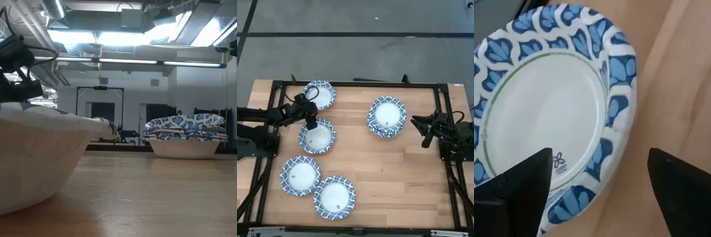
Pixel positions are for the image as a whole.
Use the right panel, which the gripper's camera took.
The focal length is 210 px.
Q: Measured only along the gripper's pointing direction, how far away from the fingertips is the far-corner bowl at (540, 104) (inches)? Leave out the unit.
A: 4.0
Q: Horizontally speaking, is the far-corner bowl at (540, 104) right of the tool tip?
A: no
